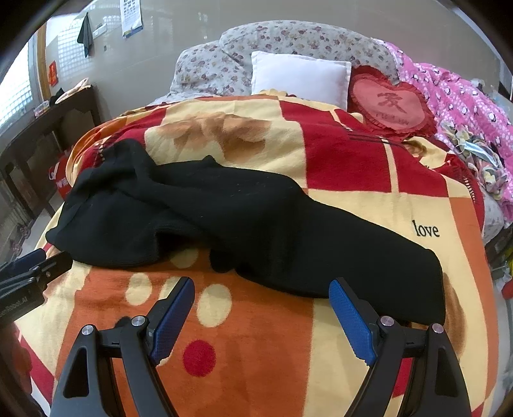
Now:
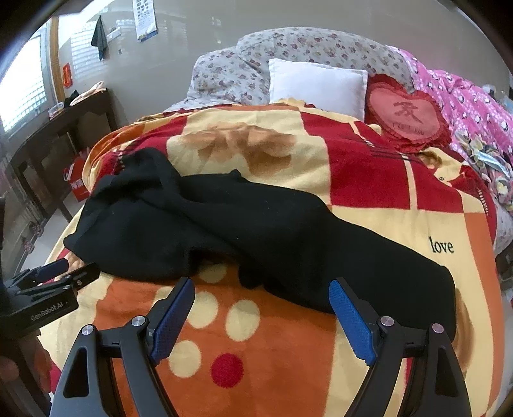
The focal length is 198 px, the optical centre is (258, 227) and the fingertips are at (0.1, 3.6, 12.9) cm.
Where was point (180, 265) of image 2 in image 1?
[151, 251]
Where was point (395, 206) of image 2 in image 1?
[375, 189]
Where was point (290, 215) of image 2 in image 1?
[261, 196]
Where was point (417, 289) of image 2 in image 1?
[401, 272]
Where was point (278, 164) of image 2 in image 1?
[253, 149]
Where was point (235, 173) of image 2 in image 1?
[208, 159]
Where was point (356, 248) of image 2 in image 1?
[332, 229]
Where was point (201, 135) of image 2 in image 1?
[177, 125]
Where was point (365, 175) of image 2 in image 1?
[343, 159]
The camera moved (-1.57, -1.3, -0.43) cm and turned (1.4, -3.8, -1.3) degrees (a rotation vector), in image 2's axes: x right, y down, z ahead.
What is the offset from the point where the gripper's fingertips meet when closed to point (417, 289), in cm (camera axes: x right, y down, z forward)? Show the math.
In image 1: (401, 272)
Lens distortion: too large to triangulate
Estimated depth ≈ 15.2 cm
Right of the camera ≈ 17.0 cm
Down from the camera ≈ 6.6 cm
From the fingertips = (right, down, depth) - fingertips = (17.0, 6.6, 15.2) - (0.1, 3.6, 12.9) = (16.9, 3.0, 2.3) cm
Would closing now pinch that exact spot? no
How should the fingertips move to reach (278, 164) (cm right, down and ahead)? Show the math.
In image 1: (253, 149)
Lens distortion: too large to triangulate
Estimated depth ≈ 25.8 cm
Right of the camera ≈ 2.8 cm
Down from the camera ≈ -8.6 cm
From the fingertips = (right, down, depth) - fingertips = (2.8, -8.6, 25.8) - (0.1, 3.6, 12.9) = (2.7, -12.2, 12.9) cm
Would closing now pinch that exact spot? no
